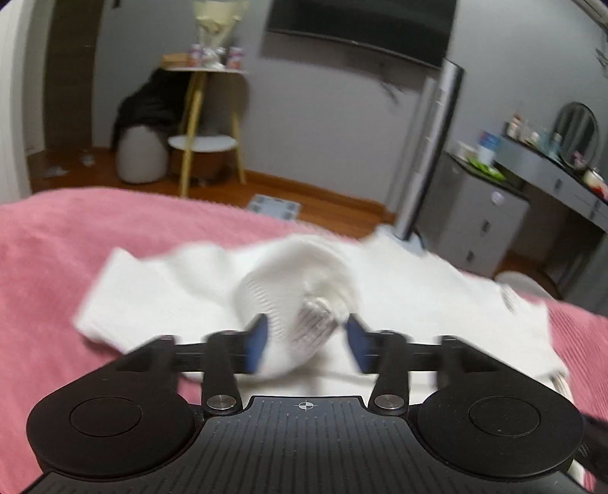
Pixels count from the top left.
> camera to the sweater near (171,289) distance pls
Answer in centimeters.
~26 cm
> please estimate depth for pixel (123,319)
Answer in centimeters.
~21 cm
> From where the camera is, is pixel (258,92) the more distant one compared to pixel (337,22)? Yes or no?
Yes
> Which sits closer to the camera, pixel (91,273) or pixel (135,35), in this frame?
Pixel (91,273)
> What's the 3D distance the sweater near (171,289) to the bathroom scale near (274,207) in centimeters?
~131 cm
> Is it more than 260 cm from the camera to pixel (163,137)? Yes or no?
No
